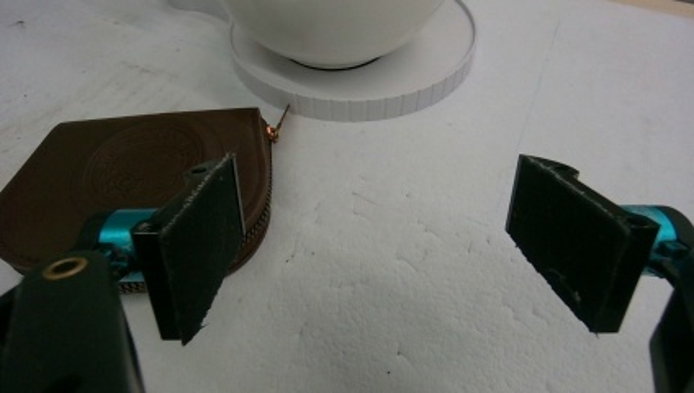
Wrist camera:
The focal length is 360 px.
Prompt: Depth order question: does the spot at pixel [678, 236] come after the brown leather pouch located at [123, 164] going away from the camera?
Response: No.

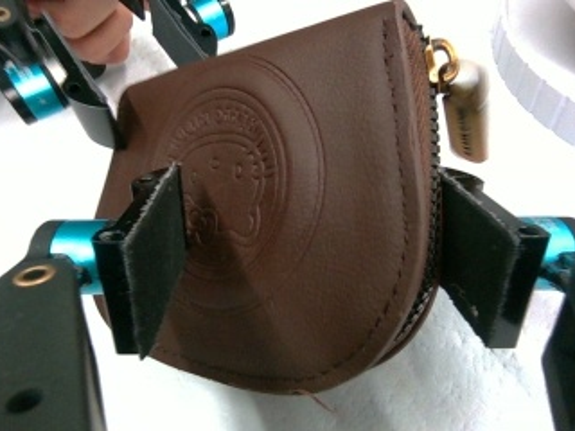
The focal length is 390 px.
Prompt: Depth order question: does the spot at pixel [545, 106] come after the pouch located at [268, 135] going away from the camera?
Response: Yes.

